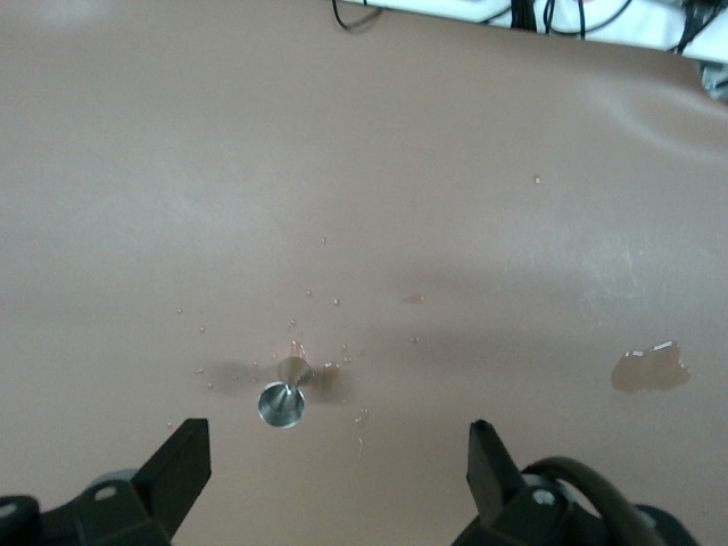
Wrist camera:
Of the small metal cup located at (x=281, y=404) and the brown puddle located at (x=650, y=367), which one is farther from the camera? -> brown puddle
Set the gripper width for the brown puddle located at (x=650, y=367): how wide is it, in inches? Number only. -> 2.4
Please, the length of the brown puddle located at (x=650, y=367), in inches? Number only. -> 4.0
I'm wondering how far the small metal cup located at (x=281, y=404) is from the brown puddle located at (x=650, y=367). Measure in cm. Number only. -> 49.6
